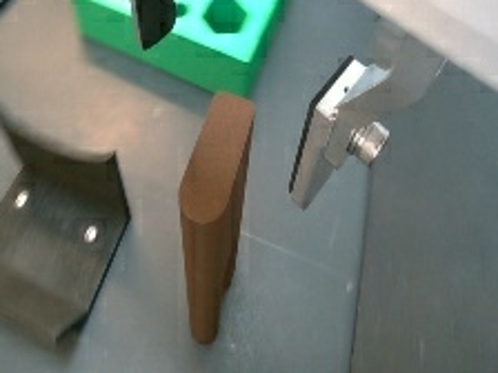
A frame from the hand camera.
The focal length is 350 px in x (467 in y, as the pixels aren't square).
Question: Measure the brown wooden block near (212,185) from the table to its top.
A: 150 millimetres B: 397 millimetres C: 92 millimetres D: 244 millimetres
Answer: A

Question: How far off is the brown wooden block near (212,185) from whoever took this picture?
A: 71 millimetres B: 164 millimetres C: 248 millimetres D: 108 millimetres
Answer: B

